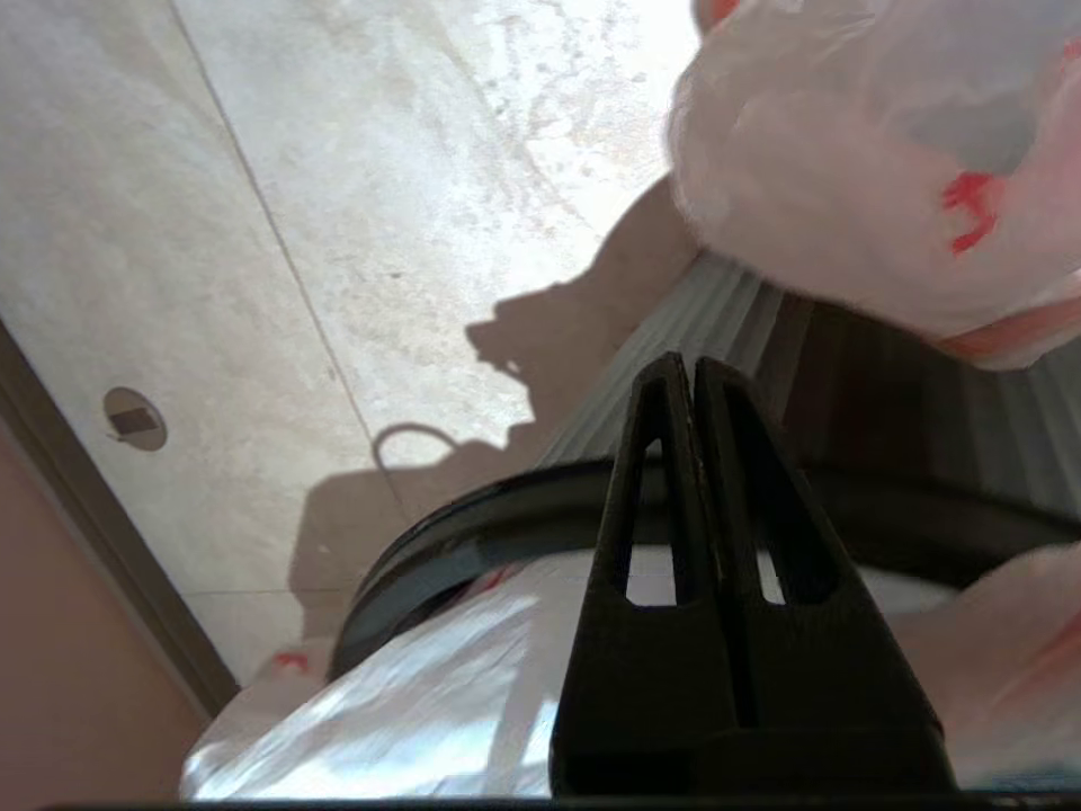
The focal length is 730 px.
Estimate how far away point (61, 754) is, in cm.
60.2
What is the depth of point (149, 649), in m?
0.677
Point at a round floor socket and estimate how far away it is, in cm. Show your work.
Pixel: (139, 426)
Edge pixels: (124, 388), (146, 449)
Span in the image = √((146 − 124)² + (449 − 388)²) = 65 px
True span ≈ 5.5 cm
Distance = focal length × true span ÷ span in the image = 730 × 5.5 ÷ 65 = 61.8 cm
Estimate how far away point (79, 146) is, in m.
0.476
